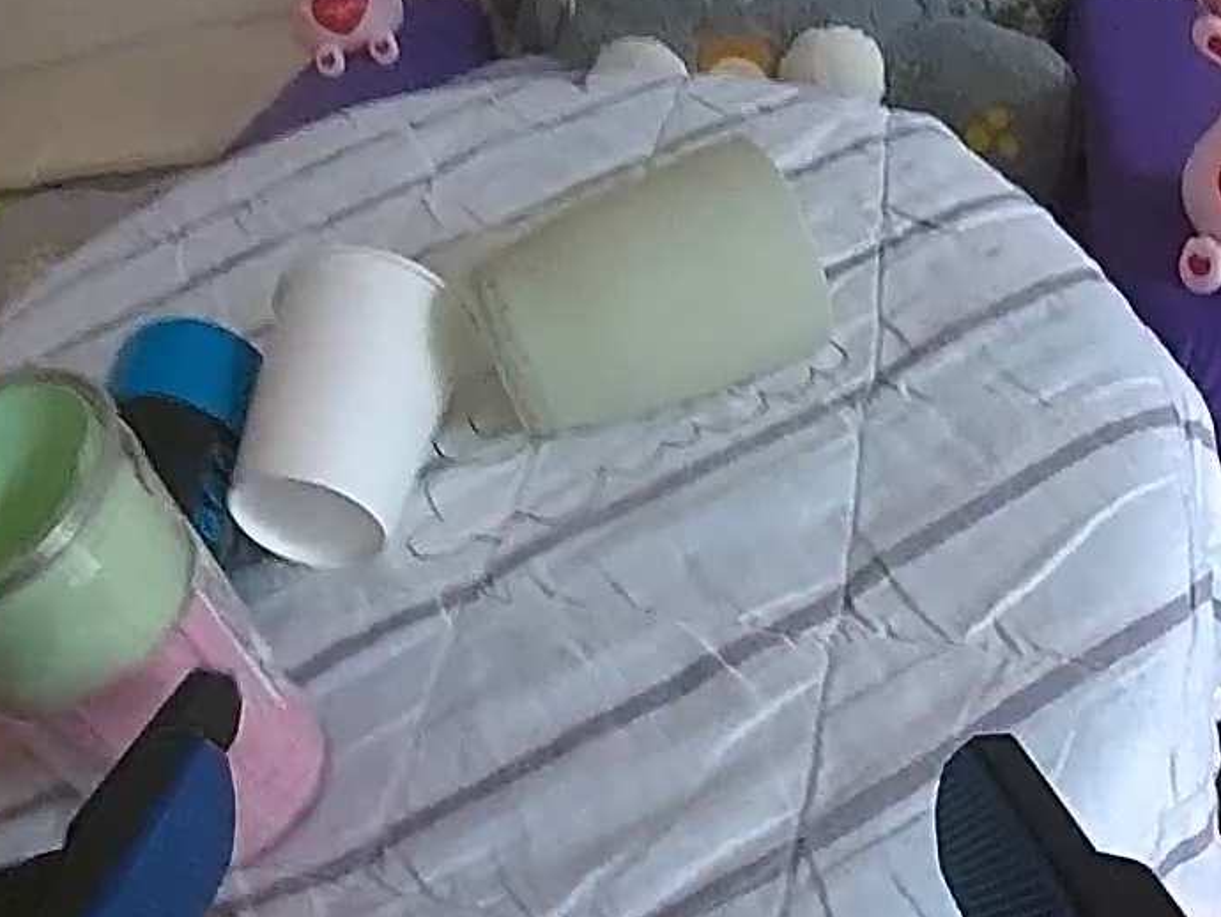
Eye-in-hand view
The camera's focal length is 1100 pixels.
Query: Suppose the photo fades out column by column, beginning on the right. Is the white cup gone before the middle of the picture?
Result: No
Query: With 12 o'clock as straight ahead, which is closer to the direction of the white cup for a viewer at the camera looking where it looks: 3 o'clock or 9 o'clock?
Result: 9 o'clock
